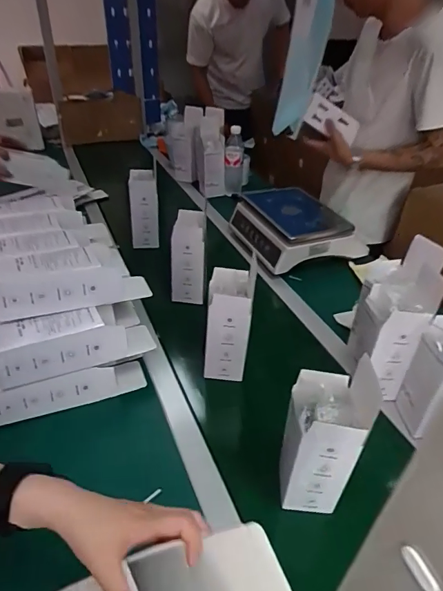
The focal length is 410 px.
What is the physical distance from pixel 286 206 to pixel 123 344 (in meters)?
0.645

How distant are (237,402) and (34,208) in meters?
0.678

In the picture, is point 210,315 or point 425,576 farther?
point 210,315

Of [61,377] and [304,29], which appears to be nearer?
[304,29]

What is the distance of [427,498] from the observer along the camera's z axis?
0.163m

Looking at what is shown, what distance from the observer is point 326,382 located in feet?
1.662

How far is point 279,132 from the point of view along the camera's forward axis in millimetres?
541

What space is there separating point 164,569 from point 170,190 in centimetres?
125.2

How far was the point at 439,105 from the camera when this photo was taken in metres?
0.892

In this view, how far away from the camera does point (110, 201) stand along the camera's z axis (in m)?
1.390

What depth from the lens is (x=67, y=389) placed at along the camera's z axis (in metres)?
0.655

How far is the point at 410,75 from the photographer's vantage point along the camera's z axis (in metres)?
0.880

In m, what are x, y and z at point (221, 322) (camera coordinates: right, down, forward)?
(0.001, 0.045, 0.667)

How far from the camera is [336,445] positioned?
0.471 metres

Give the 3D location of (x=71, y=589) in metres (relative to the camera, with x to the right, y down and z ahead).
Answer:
(-0.142, 0.278, 0.384)

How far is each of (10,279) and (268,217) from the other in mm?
642

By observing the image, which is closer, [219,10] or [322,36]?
[322,36]

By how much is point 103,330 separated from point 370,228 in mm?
880

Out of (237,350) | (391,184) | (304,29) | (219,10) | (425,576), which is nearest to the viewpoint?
(425,576)

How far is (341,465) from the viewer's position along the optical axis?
494mm

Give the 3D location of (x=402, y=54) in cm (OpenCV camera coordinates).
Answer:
(38.4, -51.2, 86.3)

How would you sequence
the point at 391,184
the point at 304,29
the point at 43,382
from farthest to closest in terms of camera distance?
1. the point at 391,184
2. the point at 43,382
3. the point at 304,29

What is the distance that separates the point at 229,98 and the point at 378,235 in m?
1.482
